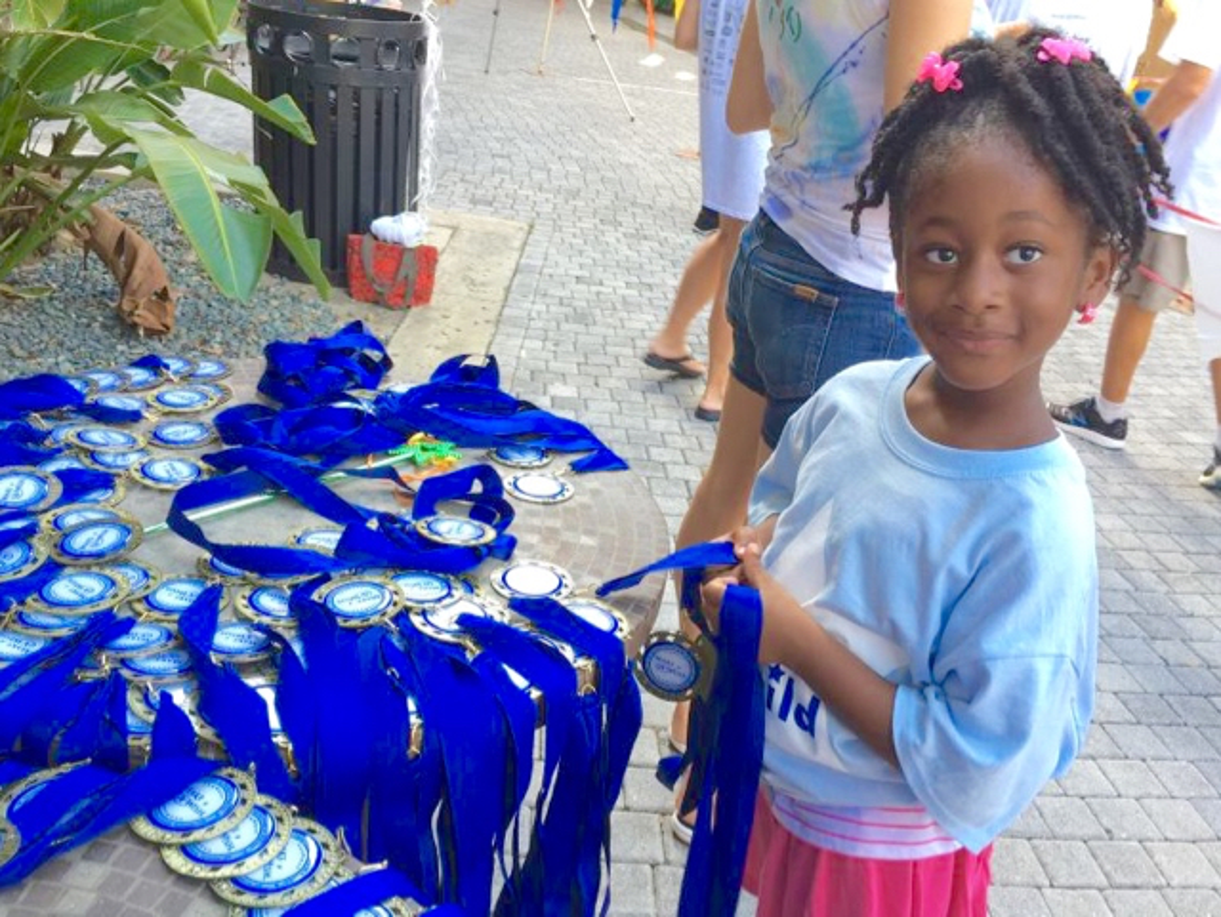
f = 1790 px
| the sneaker @ (1090, 424) distance to camera | 3.28m |
| the light blue sweatshirt depth from viewpoint | 1.14m |
| lens-to-gold medal @ (235, 845) distance | 1.04m |
| real distance the blue ribbon lanyard @ (346, 513) to the gold medal @ (235, 845) | 0.37m |
| nearer to lens (the spot at pixel (103, 494) / the spot at pixel (1183, 631)) | the spot at pixel (103, 494) |
| proximity winner the spot at pixel (972, 517) vs the blue ribbon lanyard @ (346, 513) | the spot at pixel (972, 517) |
